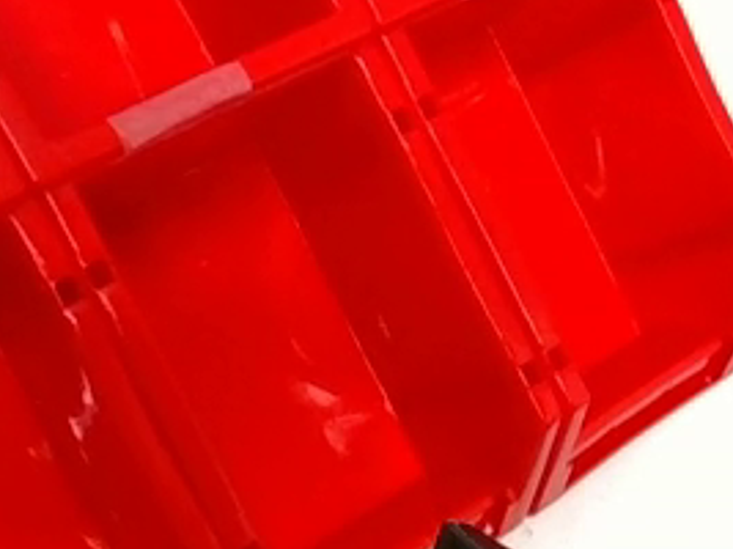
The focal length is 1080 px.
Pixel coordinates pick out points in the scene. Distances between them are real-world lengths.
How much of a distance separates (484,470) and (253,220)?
120mm

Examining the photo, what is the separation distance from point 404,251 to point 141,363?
0.359ft

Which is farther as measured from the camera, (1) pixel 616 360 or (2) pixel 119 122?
(1) pixel 616 360

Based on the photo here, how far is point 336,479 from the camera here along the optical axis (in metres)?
0.39

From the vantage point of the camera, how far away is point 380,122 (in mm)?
342

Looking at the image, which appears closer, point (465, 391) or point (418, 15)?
point (418, 15)

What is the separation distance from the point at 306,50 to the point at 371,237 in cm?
7.6

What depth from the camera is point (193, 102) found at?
0.982 ft

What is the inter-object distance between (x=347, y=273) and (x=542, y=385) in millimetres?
83

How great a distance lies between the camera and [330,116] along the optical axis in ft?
1.18

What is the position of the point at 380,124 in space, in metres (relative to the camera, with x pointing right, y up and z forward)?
(0.003, 0.045, 0.342)

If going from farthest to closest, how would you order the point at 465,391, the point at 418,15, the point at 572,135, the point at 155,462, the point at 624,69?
the point at 572,135 > the point at 624,69 > the point at 465,391 > the point at 418,15 > the point at 155,462

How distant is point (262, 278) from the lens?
39.1cm

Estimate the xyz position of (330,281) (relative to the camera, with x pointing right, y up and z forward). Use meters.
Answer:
(-0.014, -0.003, 0.401)

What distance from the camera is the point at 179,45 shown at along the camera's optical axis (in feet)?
1.28

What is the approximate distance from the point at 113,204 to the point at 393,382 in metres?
0.12

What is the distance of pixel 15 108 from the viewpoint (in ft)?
0.91

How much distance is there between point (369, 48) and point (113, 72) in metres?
0.10

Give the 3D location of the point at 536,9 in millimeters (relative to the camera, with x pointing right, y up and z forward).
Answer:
(61, 97, 433)

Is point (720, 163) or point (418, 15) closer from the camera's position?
point (418, 15)

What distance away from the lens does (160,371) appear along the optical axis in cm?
28.8

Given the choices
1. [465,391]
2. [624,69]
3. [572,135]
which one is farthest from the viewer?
[572,135]

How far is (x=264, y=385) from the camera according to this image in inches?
15.09
